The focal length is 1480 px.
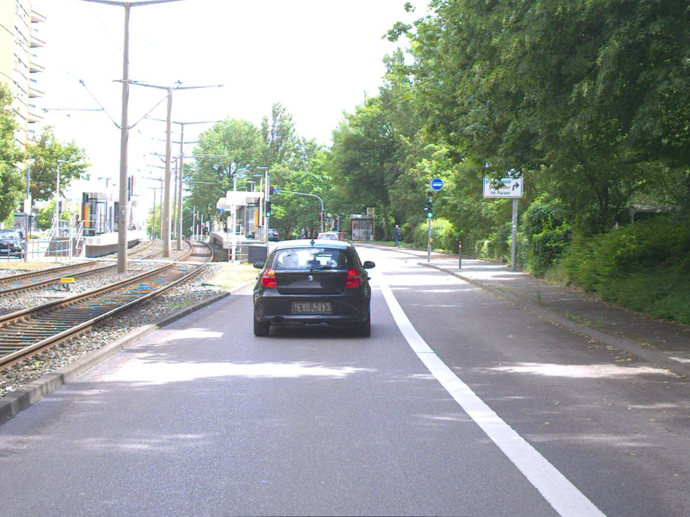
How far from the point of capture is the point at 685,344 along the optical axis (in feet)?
63.0

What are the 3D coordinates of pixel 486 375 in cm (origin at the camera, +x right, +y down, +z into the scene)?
(154, 126, 1613)

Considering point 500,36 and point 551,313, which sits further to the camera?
point 551,313

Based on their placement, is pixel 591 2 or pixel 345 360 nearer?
pixel 345 360

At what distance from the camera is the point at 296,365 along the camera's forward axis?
55.4 ft

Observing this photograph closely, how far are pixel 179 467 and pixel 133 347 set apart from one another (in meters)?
9.72

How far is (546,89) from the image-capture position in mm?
20927

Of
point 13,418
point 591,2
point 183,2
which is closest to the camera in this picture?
point 13,418

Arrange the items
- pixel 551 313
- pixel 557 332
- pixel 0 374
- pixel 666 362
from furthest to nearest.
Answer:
pixel 551 313 → pixel 557 332 → pixel 666 362 → pixel 0 374

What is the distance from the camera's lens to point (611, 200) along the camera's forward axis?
123ft

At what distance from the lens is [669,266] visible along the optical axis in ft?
102

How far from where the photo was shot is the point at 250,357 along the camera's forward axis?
59.3 feet

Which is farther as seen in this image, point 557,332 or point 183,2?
point 183,2

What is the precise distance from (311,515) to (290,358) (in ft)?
32.4

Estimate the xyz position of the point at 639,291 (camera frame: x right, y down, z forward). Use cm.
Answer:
(571, 62, 2867)

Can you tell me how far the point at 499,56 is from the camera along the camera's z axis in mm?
21843

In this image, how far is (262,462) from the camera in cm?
984

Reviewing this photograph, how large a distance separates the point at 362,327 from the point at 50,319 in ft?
24.2

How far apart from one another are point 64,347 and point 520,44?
7.29 meters

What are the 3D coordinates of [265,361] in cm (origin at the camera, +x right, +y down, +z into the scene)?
(-94, 121, 1754)

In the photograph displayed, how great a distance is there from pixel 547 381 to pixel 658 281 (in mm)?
13473

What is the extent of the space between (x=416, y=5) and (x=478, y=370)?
15.9 metres

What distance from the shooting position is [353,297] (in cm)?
2056
